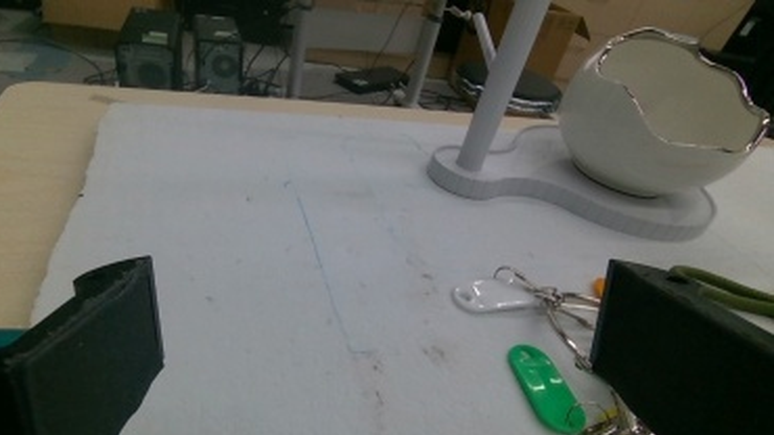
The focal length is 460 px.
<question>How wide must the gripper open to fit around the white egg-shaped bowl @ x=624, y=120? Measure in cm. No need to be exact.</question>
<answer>12 cm</answer>
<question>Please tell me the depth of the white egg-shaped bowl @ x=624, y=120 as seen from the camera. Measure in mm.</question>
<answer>320 mm</answer>
